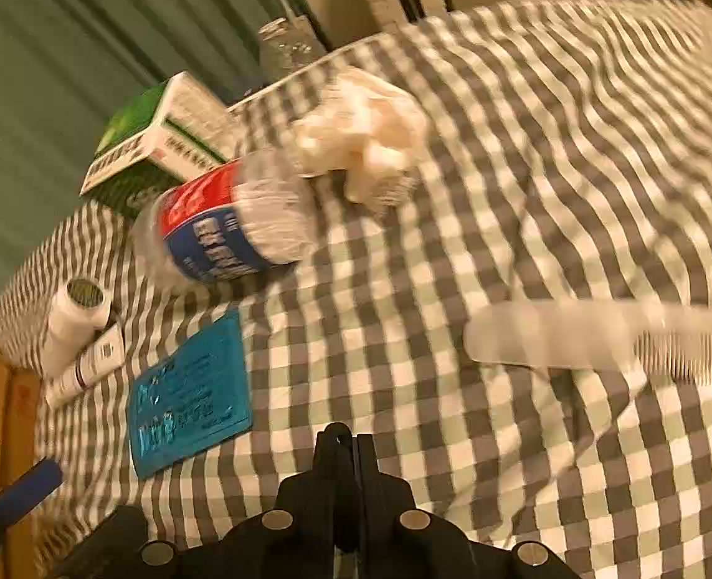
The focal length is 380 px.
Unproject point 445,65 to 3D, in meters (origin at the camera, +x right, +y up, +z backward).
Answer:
(0.052, 0.133, -0.193)

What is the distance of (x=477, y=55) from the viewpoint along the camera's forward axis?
0.190m

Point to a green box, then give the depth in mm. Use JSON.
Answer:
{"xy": [156, 142], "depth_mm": 198}

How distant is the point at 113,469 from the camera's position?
18.5 cm

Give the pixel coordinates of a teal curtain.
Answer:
(0, 114)

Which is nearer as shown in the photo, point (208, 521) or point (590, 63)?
point (208, 521)

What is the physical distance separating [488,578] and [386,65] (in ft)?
0.842

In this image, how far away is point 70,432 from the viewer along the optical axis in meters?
0.227

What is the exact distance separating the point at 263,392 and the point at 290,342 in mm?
26

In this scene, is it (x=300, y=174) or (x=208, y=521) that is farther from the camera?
(x=300, y=174)

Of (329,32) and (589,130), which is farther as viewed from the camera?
(329,32)

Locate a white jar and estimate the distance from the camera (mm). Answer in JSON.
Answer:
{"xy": [76, 313], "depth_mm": 216}

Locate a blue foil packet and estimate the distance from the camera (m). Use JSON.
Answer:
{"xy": [190, 391], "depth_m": 0.178}

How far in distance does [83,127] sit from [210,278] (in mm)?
1605

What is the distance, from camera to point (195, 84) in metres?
0.227

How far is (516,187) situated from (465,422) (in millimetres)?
109

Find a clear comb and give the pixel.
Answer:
(636, 341)

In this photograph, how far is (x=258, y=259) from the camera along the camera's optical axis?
0.569 ft

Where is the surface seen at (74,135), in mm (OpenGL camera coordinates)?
(-1089, 661, -1131)

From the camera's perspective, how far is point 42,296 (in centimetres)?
33.6

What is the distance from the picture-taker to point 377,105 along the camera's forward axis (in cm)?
16.0

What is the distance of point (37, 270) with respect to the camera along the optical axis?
354 millimetres

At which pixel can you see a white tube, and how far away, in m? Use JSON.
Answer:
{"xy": [88, 366], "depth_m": 0.227}
